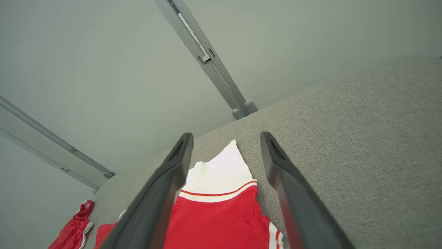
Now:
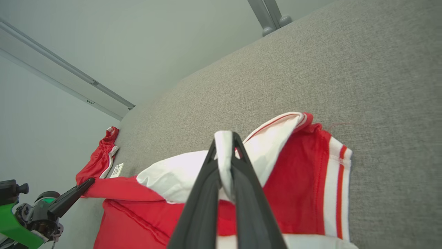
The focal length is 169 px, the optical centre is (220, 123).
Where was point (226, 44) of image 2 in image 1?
[203, 120]
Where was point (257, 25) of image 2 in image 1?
[226, 107]
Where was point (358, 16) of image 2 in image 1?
[287, 122]
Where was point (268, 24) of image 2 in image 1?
[236, 106]
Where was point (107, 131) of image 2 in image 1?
[82, 205]
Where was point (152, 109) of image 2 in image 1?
[132, 182]
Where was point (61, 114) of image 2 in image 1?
[31, 183]
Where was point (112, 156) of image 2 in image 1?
[86, 234]
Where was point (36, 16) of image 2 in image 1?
[30, 90]
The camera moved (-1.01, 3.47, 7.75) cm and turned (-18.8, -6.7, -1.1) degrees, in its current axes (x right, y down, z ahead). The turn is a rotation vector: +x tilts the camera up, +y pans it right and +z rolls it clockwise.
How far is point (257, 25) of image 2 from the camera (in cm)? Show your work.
Match in image 1: (226, 107)
Lens distortion: small
Without the rotation = (226, 107) rotated by (18.8, 6.7, 1.1) degrees = (249, 47)
Parallax in y = 47 - 25 = 22 px
Pixels from centre = 47 - 123 = -76 px
Depth = (focal length × move down - pixels from centre × move ahead) / parallax = (169 × 3.47 - (-76) × 7.75) / 22 = (586.43 - (-589)) / 22 = 1175.43 / 22 = 53.4 cm
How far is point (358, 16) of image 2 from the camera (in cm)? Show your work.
Match in image 1: (287, 122)
Lens distortion: too large to triangulate
Depth by eye ≈ 19.8 cm
